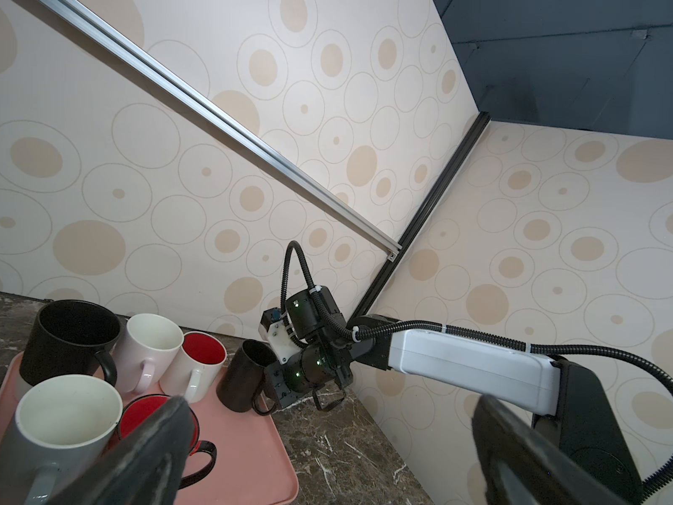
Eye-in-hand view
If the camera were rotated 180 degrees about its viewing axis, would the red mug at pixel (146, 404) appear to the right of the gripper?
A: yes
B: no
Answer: A
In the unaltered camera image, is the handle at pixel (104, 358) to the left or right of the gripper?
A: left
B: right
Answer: A
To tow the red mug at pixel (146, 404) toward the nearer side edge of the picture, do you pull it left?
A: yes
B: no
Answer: A
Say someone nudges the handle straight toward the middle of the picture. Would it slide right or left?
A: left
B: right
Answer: B
